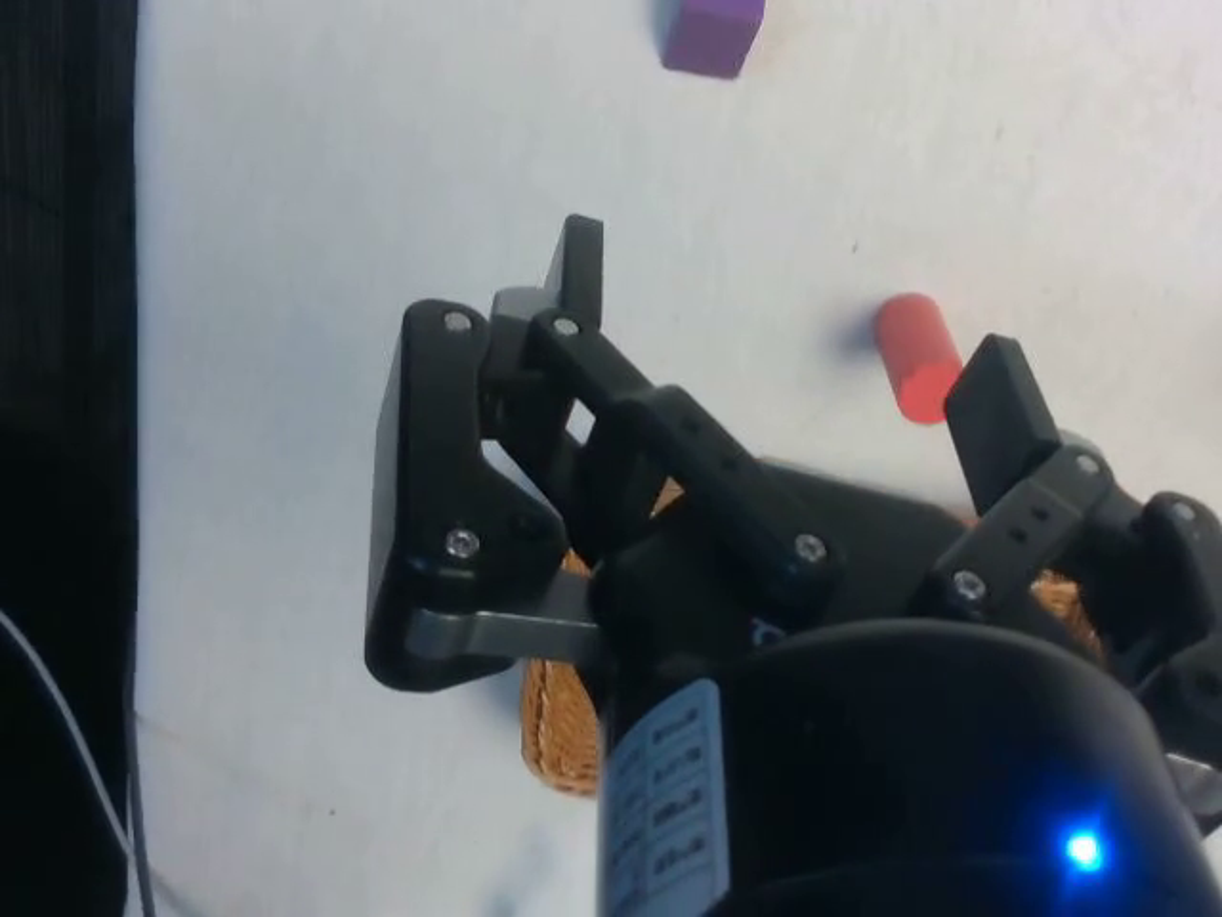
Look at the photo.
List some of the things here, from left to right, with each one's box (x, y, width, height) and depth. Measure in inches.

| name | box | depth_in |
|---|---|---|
| brown wicker basket | [521, 556, 581, 241] | 23.1 |
| red cylinder | [874, 292, 88, 132] | 18.4 |

